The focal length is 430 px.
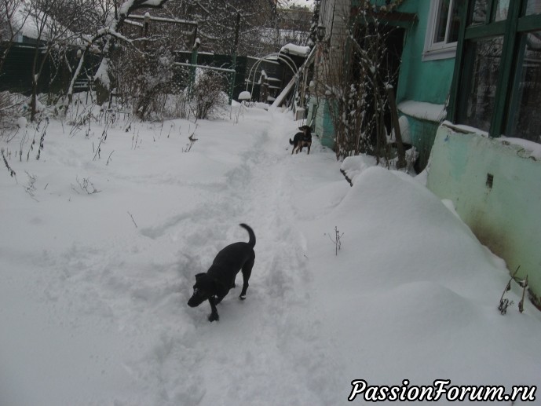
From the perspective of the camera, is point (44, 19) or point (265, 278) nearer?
point (265, 278)

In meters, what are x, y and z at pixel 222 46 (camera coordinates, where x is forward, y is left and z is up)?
(24.08, 2.71, 8.83)

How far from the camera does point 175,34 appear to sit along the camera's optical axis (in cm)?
1582

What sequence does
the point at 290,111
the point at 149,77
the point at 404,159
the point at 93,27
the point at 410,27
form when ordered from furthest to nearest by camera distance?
the point at 290,111
the point at 93,27
the point at 149,77
the point at 410,27
the point at 404,159

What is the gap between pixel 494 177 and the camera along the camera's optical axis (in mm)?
3563

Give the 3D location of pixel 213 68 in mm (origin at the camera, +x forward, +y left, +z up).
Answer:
(12674, 1706, 3994)

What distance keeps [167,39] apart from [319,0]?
35.6 feet

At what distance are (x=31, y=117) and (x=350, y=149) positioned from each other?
6205 millimetres

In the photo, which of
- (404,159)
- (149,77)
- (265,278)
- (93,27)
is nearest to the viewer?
(265,278)

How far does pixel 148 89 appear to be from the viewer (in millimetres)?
10229

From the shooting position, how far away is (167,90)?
11120 millimetres

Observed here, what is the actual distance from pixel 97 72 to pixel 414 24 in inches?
295

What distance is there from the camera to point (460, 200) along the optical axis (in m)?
4.24

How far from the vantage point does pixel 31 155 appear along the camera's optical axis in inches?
226

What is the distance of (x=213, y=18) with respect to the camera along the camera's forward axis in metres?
22.8

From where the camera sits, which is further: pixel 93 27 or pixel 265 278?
pixel 93 27

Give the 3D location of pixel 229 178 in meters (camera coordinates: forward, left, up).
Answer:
(6.50, 0.62, 0.37)

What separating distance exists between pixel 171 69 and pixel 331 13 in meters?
4.15

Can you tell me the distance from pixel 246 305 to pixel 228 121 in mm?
10331

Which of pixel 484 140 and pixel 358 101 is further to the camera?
pixel 358 101

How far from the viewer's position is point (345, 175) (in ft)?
18.9

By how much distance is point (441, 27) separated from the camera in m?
7.59

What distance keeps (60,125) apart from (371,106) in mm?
6242
